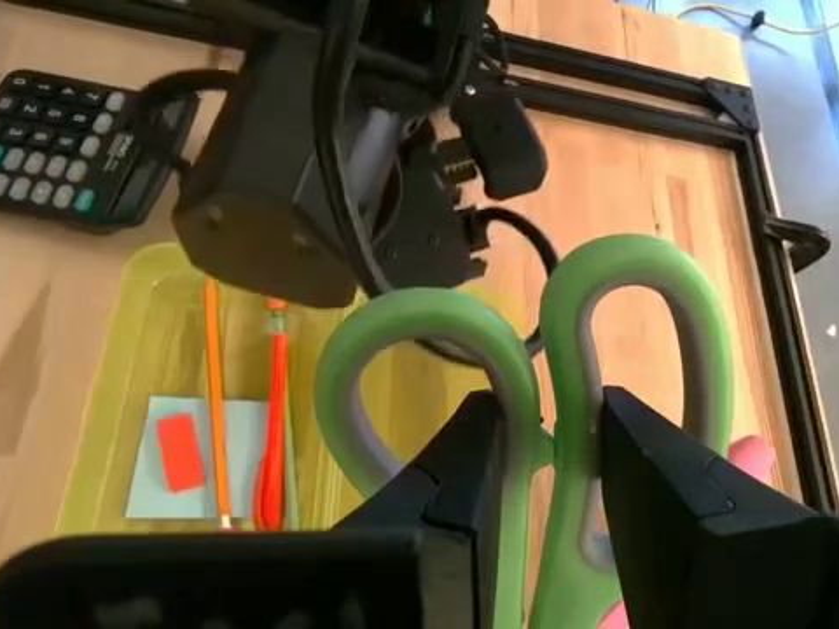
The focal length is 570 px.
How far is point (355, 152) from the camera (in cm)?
17.8
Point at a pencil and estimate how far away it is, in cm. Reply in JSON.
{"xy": [217, 435], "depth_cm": 37.2}
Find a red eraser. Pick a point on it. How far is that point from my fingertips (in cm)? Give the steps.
Where the fingertips would meet: at (550, 414), depth ~ 10.9 cm
Red eraser: at (179, 446), depth ~ 36.6 cm
Forward = object depth - fingertip depth = 36.6 - 10.9 = 25.7 cm
Right of the fingertips ~ -21.5 cm
Down from the fingertips ~ 6.5 cm
Distance = sqrt(forward**2 + right**2 + down**2) = sqrt(25.7**2 + (-21.5)**2 + 6.5**2) = 34.1 cm
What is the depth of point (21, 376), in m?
0.358
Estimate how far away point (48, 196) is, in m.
0.381
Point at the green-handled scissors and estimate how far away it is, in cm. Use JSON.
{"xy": [617, 261], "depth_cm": 10.0}
